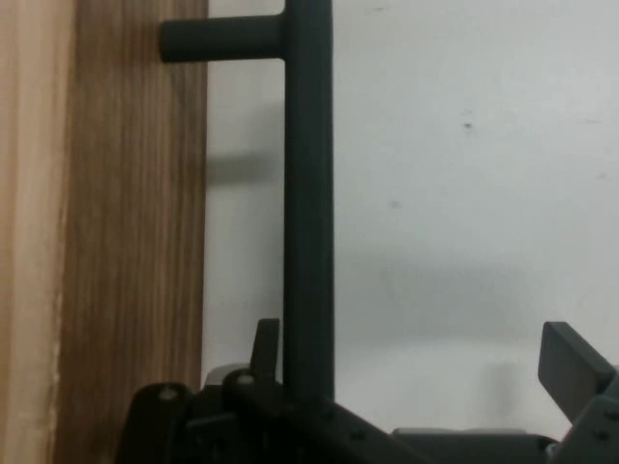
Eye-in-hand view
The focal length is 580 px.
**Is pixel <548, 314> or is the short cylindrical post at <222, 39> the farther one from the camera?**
Pixel <548, 314> is the farther one.

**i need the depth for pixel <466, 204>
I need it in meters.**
Looks like 0.228 m.

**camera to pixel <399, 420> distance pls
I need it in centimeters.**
About 21.8 cm from the camera.

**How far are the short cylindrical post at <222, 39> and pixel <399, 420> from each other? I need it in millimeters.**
About 147 mm apart.

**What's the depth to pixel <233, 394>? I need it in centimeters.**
About 12.4 cm.

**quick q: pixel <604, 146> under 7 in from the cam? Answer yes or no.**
No

